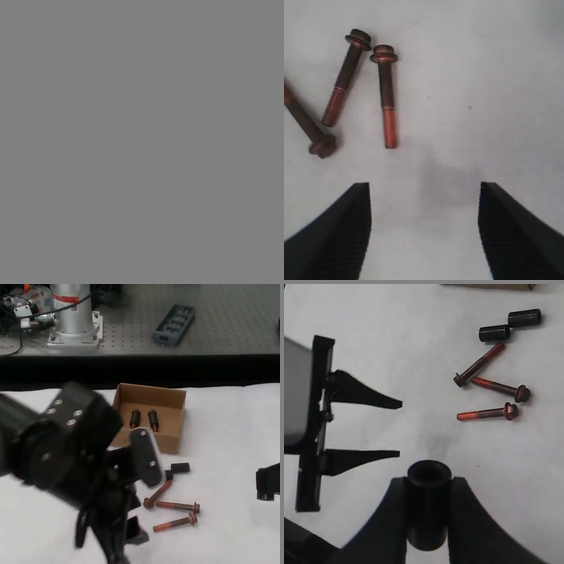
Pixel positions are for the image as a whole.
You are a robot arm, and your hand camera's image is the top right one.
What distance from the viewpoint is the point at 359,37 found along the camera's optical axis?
0.21 m

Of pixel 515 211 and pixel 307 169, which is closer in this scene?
pixel 515 211

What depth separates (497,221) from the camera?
97 millimetres

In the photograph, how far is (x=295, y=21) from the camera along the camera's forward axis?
0.22 meters

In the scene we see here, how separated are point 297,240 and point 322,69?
0.547ft

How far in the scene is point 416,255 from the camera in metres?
0.20

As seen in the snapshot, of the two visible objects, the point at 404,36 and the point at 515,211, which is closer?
the point at 515,211

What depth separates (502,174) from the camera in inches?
7.92

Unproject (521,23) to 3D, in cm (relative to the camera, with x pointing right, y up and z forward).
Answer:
(7.3, 8.7, 21.3)

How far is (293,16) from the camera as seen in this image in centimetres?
22.2

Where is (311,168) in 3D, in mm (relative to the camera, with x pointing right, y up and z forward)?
(-81, -20, 208)

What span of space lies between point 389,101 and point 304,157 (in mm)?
74

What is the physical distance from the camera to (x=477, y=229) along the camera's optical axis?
198 millimetres

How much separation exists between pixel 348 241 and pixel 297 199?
5.23 inches

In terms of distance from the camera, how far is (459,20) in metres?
0.22

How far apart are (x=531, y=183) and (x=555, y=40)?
10.5cm
